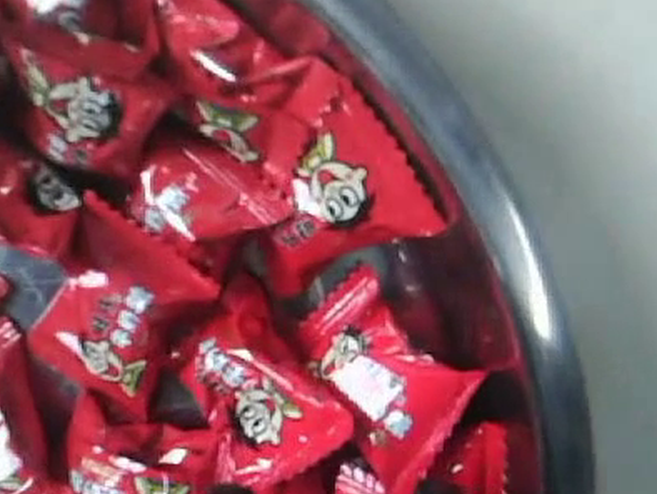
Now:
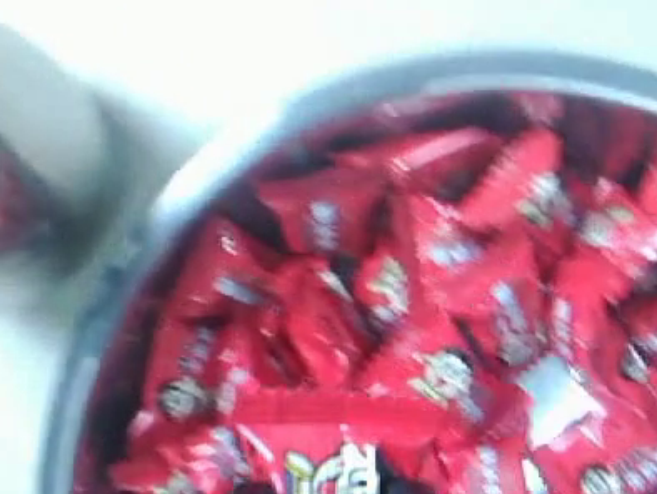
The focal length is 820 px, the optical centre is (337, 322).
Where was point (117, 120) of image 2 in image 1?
out of view
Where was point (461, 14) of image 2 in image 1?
out of view
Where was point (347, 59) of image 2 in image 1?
out of view
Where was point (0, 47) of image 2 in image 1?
out of view
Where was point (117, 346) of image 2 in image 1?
out of view
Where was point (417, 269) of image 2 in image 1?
out of view
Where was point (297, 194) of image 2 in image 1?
out of view
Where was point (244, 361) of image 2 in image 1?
out of view
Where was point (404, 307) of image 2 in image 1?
out of view
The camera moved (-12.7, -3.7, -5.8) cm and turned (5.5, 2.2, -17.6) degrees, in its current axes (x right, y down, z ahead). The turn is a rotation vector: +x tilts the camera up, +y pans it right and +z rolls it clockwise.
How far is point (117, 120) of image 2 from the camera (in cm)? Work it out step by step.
Same point in image 1: out of view, so can't triangulate
Depth by eye ≈ 23.8 cm
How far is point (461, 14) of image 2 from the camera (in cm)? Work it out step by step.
Same point in image 1: out of view, so can't triangulate
Depth by eye ≈ 22.5 cm
